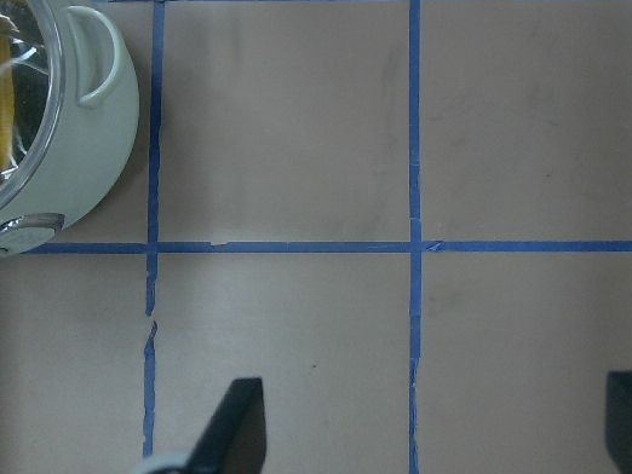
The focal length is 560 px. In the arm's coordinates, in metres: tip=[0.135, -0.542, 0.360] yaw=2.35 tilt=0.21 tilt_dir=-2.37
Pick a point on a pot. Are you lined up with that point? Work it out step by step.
Pot: pixel (68, 81)
Spot straight below the gripper: (408, 290)
Error right in the image ≈ -0.239 m
Error up in the image ≈ 0.163 m
Image right, in the arm's axes = (cos(yaw), sin(yaw)) = (cos(2.35), sin(2.35)) = (-0.703, 0.711)
Image up, in the arm's axes = (-sin(yaw), cos(yaw)) = (-0.711, -0.703)
Move = error right · image right + error up · image up = -0.239 · (-0.703, 0.711) + 0.163 · (-0.711, -0.703) = (0.052, -0.285) m
Target = tip + move = (0.135, -0.542) + (0.052, -0.285) = (0.187, -0.827) m
Length of the move = √(0.052² + (-0.285)²) = 0.290 m
Lined up (within 0.02 m)? 0.290 ≥ 0.02, so no
